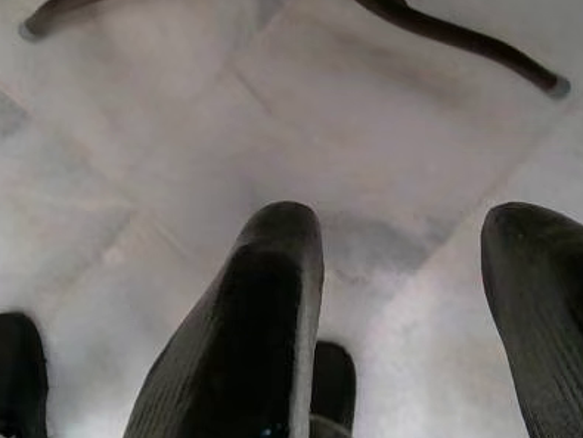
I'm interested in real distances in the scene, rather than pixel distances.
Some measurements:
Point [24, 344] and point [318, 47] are 46.7 centimeters apart.
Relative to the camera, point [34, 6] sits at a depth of 72.9 centimeters.
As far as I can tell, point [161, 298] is 67.2 centimeters from the camera.
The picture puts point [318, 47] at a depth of 68.7 centimeters.
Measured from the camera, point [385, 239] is 66.1 centimeters away.
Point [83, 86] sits 70.9 centimeters from the camera.
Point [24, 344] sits 66.3 centimeters from the camera.
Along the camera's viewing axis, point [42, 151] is 70.4 centimeters out.
